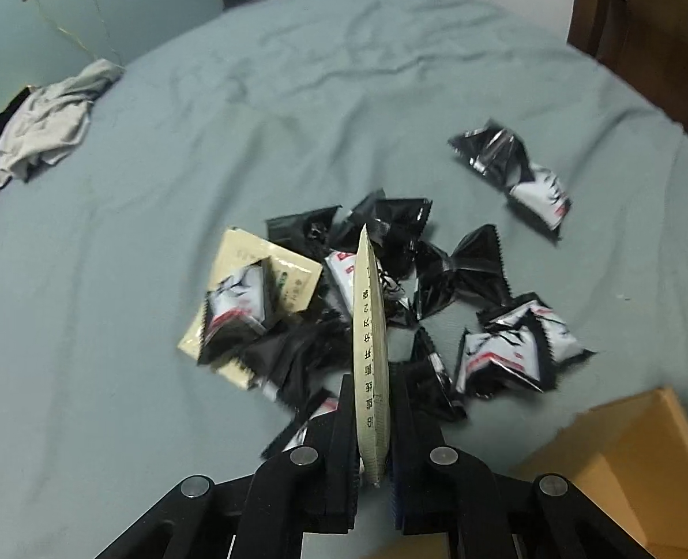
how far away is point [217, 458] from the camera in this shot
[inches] 7.5 inches
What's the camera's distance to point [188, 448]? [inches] 7.7 inches
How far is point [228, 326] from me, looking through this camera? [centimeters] 20.2 centimeters
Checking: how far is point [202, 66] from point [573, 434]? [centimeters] 63.3 centimeters
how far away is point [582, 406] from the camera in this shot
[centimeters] 17.9 centimeters
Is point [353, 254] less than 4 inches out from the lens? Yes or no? no
